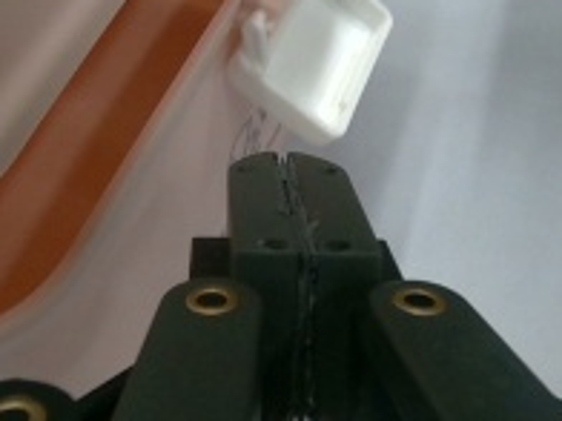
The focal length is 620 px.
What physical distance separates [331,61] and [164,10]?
175mm

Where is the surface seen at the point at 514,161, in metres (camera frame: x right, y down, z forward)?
(0.099, -0.021, 0.272)

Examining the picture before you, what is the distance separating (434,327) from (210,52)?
0.08 m

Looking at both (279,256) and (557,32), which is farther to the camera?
(557,32)

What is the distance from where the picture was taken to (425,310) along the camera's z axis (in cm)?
7.7

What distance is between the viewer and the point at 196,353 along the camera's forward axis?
67 millimetres

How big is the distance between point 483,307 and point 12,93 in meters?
0.20

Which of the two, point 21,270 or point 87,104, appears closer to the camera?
point 21,270

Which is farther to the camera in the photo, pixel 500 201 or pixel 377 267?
pixel 500 201

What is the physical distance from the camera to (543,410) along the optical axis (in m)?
0.06

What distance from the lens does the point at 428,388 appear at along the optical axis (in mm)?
63

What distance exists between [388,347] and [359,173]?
0.646 ft

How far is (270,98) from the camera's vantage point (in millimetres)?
144

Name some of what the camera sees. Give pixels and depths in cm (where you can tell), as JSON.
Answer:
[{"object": "orange band", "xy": [64, 141]}, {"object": "white latch", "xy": [316, 50], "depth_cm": 15.6}]

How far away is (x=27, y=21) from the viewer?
0.08 metres

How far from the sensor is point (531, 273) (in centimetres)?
24.6

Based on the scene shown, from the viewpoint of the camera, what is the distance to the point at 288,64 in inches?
5.83

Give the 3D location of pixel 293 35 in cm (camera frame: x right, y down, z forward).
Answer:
(0.3, -4.3, 15.2)
